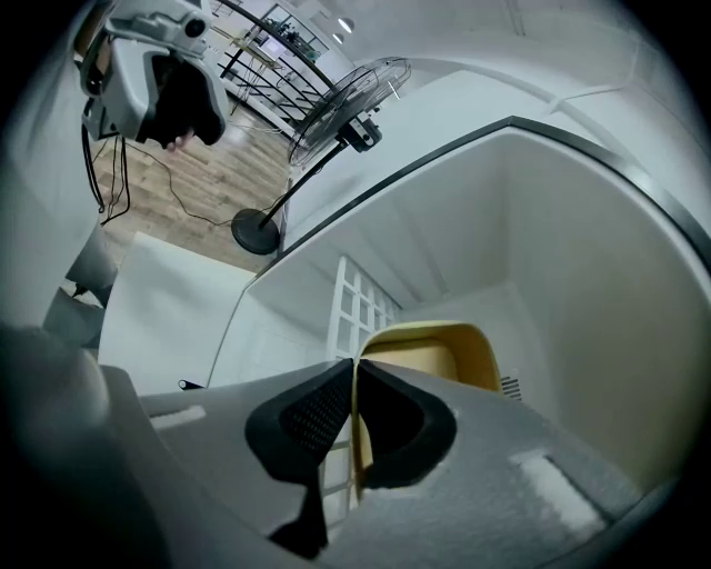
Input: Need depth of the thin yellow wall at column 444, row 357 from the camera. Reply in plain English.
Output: 13.2 cm, roughly.
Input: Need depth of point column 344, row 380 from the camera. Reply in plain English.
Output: 9.5 cm, roughly.
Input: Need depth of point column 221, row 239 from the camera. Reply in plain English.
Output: 97.9 cm, roughly.
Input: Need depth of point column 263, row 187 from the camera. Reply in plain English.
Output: 143.4 cm, roughly.
